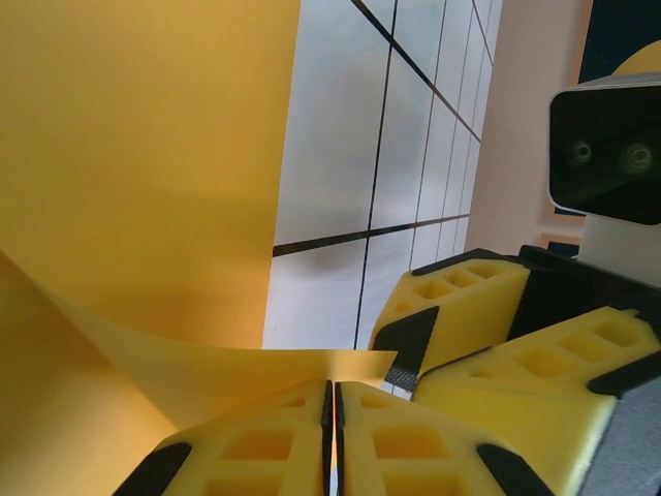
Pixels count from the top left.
Compute the depth of the spot at pixel (188, 339) in camera coordinates. Give it in inches. Return JSON.
=> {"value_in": 4.4}
is the paper @ (146, 155) further away than 2 inches from cam
Return JSON.
=> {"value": true}
How far into the scene is the spot at pixel (452, 236), counting from the camera? Give it in inches. Return JSON.
=> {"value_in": 18.7}
Estimate depth: the spot at pixel (59, 370). Give it in inches. Return JSON.
=> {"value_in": 3.2}
Of the spot at pixel (308, 338) and the spot at pixel (147, 227), which sits deeper in the scene? Return JSON.
=> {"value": "spot at pixel (308, 338)"}
Distance of the spot at pixel (26, 221) from the lens? Give it in inches. Return JSON.
=> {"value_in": 2.8}
